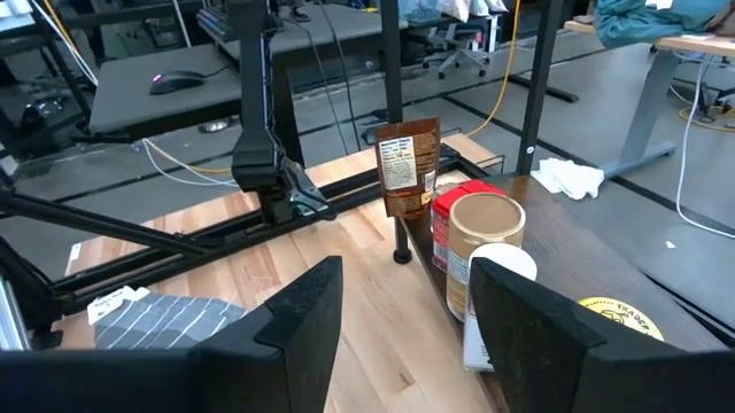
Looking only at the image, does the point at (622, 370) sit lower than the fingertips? yes
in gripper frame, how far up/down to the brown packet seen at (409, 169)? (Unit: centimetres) down 5.4
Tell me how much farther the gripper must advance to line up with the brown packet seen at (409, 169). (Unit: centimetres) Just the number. 32.6
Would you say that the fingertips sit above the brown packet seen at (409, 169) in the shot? no
